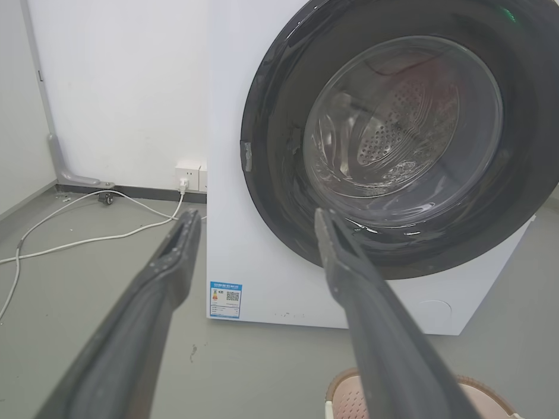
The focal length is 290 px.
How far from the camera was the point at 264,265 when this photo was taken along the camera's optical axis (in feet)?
1.97

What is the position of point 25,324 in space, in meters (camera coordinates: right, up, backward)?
(-0.603, -0.277, -0.651)

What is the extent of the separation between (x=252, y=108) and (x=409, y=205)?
0.34 m

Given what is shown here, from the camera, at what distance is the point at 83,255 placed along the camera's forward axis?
2.877 feet

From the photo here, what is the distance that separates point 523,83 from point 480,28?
0.343ft

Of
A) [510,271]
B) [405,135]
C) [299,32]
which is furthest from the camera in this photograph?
[510,271]

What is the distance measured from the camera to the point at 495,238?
0.51m

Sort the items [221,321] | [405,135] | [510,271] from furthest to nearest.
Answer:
1. [510,271]
2. [221,321]
3. [405,135]

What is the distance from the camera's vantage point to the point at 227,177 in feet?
1.62

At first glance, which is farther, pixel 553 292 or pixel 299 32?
pixel 553 292

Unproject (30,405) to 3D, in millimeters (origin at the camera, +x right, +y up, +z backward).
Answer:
(-461, -366, -503)

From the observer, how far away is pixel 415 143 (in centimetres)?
51.3

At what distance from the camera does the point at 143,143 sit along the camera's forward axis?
110.6 cm

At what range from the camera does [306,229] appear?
0.52m

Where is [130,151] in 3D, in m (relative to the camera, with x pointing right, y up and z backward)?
(-0.591, 0.233, -1.117)

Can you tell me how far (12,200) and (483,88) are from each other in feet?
4.27

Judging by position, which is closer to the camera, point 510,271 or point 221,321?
point 221,321

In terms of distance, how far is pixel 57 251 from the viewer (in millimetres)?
879

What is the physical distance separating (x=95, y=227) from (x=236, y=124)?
2.743 ft

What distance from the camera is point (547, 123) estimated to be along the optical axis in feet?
1.37

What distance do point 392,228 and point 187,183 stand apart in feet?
2.94

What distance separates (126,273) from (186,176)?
480 mm

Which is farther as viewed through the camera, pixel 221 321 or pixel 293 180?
pixel 221 321
